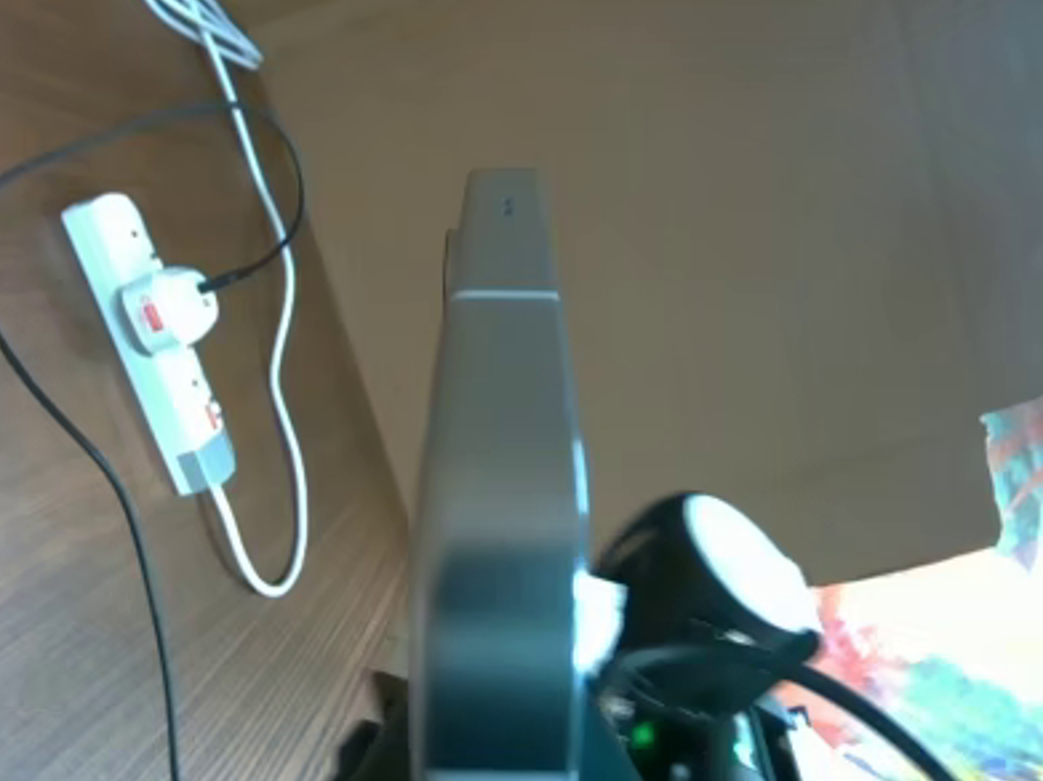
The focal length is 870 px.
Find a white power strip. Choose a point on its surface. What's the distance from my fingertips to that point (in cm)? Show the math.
Where the fingertips would meet: pixel (486, 726), depth ≈ 9.5 cm
White power strip: pixel (105, 222), depth ≈ 54.9 cm
Ahead = object depth - fingertip depth = 54.9 - 9.5 = 45.4 cm
Right of the fingertips ≈ -24.7 cm
Down from the fingertips ≈ -16.0 cm
Total distance = √(ahead² + right² + down²) = √(45.4² + (-24.7)² + (-16.0)²) = 54.1 cm
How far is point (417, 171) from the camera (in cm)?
93.4
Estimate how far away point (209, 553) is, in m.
0.61
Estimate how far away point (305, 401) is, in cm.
82.8
